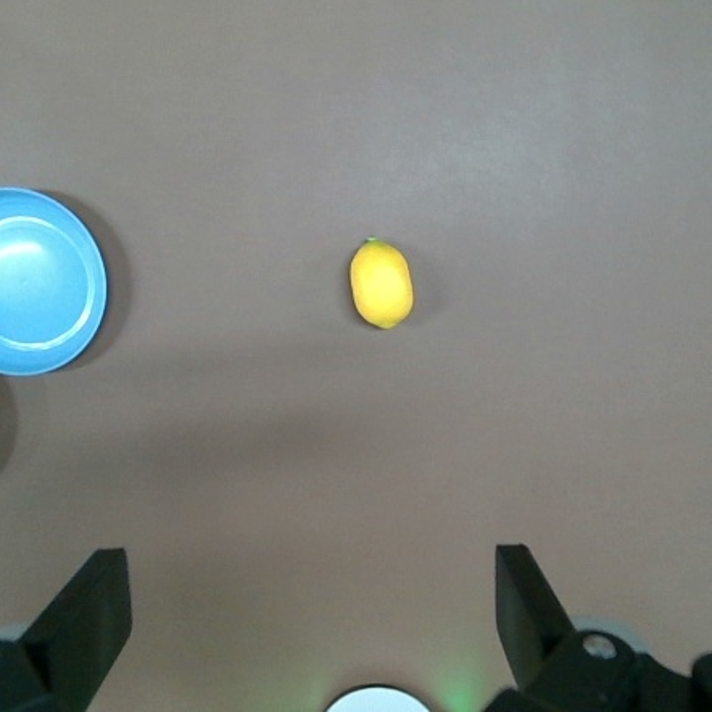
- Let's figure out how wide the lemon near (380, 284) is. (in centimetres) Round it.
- 6 centimetres
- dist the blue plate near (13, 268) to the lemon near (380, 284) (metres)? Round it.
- 0.39 metres
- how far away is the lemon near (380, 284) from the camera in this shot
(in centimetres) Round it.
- 60 centimetres
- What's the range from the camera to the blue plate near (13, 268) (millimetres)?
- 660 millimetres
